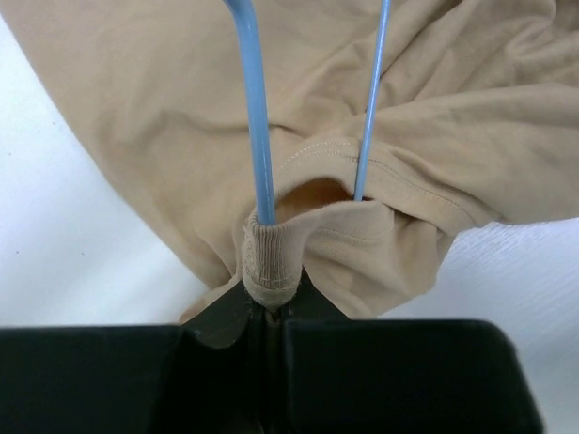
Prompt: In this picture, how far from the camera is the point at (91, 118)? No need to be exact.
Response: 25 cm.

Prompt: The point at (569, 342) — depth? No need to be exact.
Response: 25 cm.

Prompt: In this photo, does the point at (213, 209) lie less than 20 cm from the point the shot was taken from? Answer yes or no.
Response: No.

